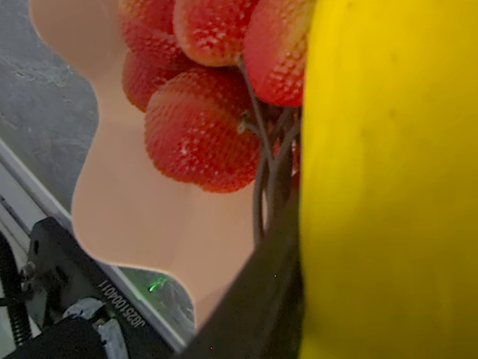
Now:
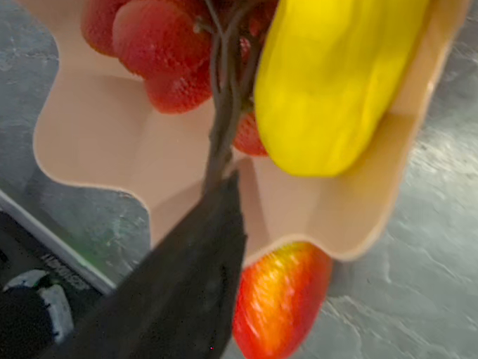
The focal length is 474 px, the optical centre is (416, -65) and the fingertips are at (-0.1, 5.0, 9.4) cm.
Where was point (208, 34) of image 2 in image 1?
[255, 138]
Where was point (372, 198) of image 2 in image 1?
out of view
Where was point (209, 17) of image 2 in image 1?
[255, 123]
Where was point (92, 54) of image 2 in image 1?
[133, 110]
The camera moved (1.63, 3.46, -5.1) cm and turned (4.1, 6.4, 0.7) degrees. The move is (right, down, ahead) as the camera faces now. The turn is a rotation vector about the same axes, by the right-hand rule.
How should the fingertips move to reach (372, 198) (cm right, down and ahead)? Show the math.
In image 1: out of view, so can't triangulate
Estimated depth ≈ 17.0 cm
Right of the camera ≈ -1.6 cm
Down from the camera ≈ 8.8 cm
From the fingertips = (right, down, depth) − fingertips = (-1.6, 8.8, 17.0) − (-0.1, 5.0, 9.4) = (-1.5, 3.8, 7.6) cm
Would the fingertips close on that exact spot? no
